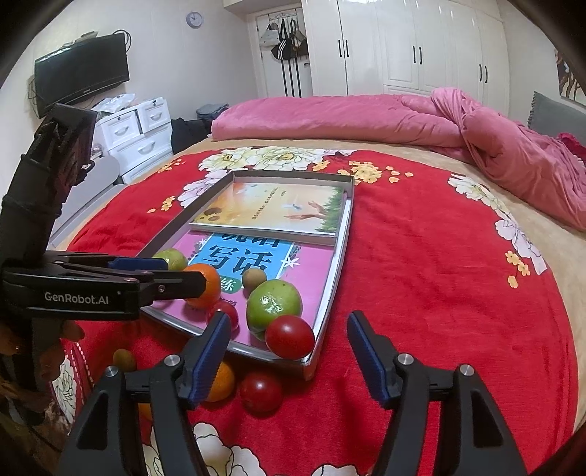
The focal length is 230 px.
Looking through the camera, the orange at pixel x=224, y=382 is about fourteen centimetres away.
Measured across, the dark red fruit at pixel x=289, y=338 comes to three centimetres.
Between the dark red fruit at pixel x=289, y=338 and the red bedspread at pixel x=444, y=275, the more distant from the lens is the red bedspread.
